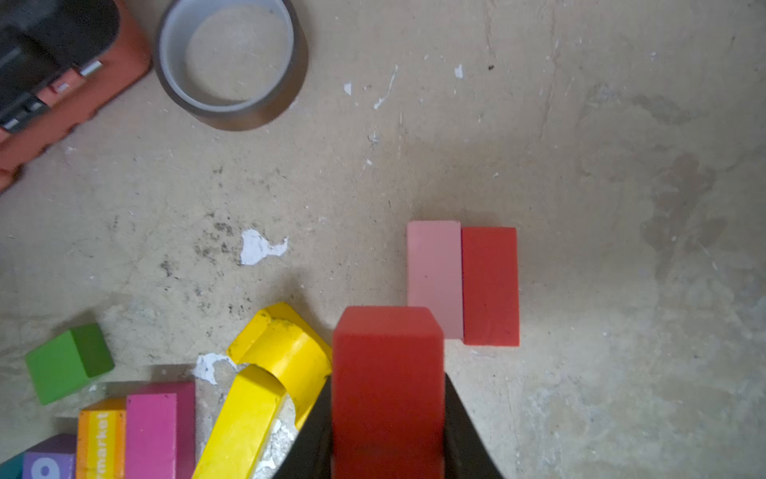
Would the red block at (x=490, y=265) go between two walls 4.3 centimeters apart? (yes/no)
Yes
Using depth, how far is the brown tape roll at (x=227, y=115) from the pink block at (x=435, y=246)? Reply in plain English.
Going straight from the brown tape roll at (x=227, y=115) to the pink block at (x=435, y=246) covers 14.2 centimeters.
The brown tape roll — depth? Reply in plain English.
In camera coordinates, the brown tape roll has a depth of 16.1 centimeters.
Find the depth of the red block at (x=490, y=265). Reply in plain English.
Looking through the camera, the red block at (x=490, y=265) is about 14.6 centimeters away.
